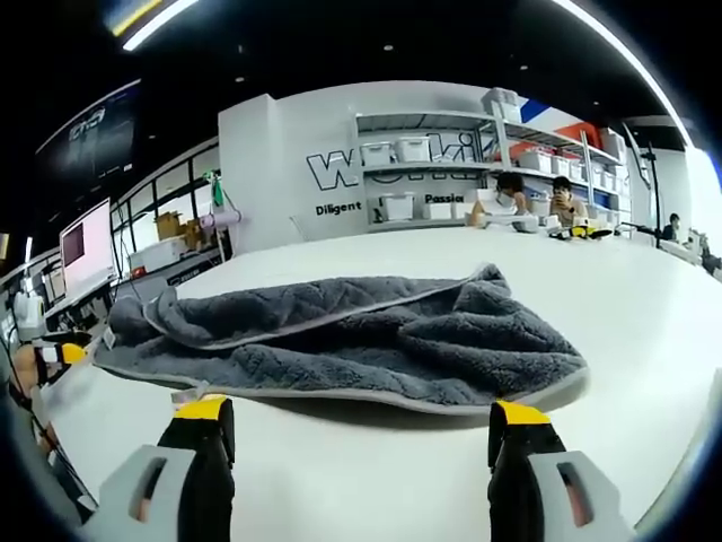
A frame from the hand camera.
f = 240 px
Operator: How far off is the point at column 199, row 191 from whoever took this picture?
A) 6.12 m
B) 2.84 m
C) 13.19 m
Robot: B
Operator: How far off is the point at column 200, row 360 from whoever took this picture?
A) 0.21 m
B) 0.09 m
Robot: A
Operator: How far off is the point at column 458, row 210 from whoever took this picture?
A) 1.05 m
B) 4.23 m
C) 2.11 m
Robot: C
Operator: How far off is the point at column 352, row 256 from whoever took this picture?
A) 0.65 m
B) 0.37 m
C) 1.13 m
Robot: A
